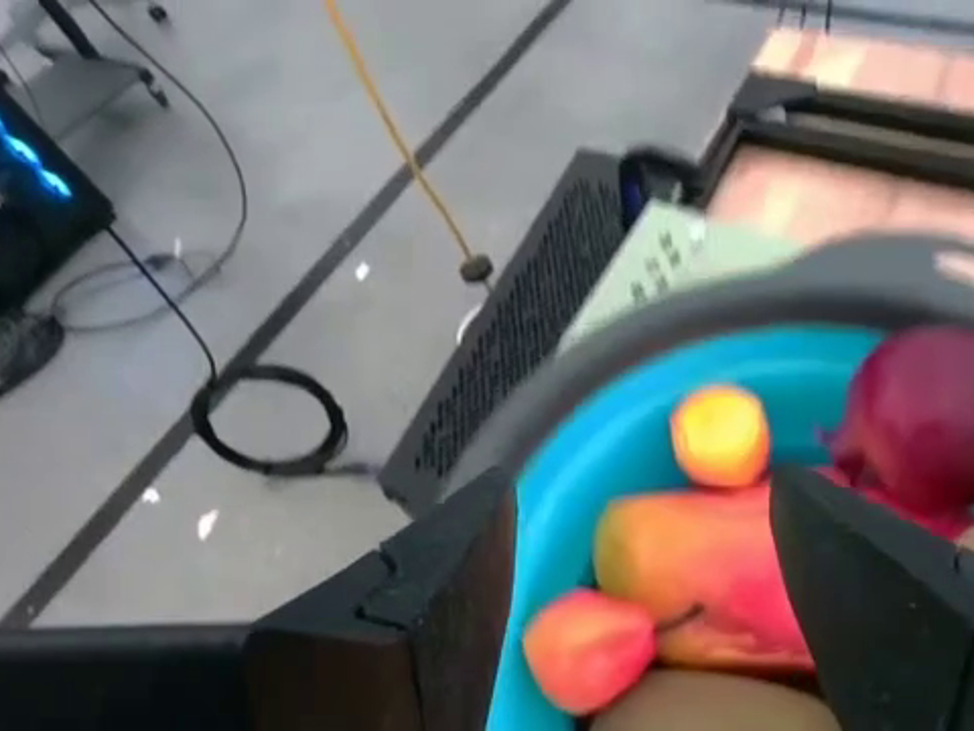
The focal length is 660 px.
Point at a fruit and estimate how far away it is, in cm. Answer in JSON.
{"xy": [589, 636], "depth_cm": 16.9}
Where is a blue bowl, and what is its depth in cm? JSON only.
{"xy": [599, 455], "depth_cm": 20.0}
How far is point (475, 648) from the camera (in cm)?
8.0
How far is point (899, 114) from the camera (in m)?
0.542
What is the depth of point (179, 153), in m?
2.174
